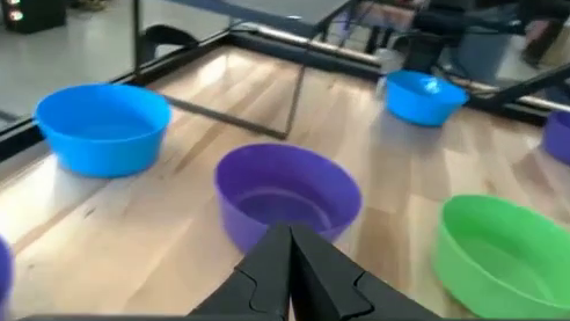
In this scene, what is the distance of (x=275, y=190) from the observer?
346 millimetres

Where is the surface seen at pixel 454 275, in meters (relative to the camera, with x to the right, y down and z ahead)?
(0.121, 0.083, 0.273)

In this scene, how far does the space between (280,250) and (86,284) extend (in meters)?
0.204

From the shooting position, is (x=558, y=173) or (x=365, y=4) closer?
(x=558, y=173)

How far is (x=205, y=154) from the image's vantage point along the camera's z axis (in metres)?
0.386

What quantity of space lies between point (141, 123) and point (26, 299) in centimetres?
20.9

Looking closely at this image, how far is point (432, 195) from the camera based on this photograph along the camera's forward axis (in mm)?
407

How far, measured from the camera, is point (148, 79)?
490 millimetres

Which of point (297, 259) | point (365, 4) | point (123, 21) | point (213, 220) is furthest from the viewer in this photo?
point (123, 21)

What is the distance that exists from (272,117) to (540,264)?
315 millimetres

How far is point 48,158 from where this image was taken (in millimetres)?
326

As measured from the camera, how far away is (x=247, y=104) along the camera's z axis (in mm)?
501

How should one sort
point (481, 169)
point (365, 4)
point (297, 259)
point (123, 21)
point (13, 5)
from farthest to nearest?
1. point (123, 21)
2. point (13, 5)
3. point (365, 4)
4. point (481, 169)
5. point (297, 259)

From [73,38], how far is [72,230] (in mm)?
2866

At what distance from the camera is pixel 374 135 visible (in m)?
0.501

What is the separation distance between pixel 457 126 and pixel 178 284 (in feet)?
1.592

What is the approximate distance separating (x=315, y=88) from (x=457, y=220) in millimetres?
335

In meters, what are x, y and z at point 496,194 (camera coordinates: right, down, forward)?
(0.236, 0.038, 0.434)

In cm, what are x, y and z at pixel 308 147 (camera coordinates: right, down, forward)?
(2.6, -1.4, 43.9)

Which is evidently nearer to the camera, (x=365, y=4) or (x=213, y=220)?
(x=213, y=220)

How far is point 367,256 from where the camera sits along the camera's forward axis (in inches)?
12.12

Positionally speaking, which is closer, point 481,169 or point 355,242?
point 355,242

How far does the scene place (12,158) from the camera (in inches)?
12.42
